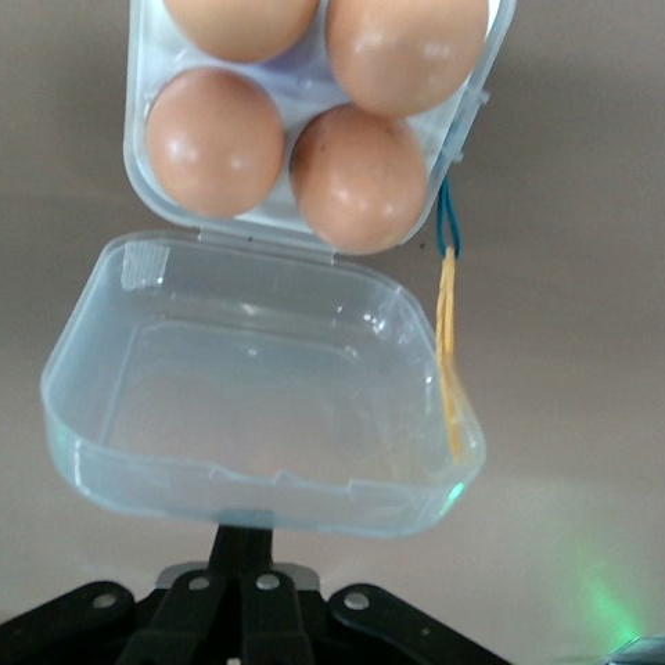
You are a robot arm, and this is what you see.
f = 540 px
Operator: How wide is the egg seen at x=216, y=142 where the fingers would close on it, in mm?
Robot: 41 mm
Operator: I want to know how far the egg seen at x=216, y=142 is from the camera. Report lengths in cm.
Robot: 15.1 cm
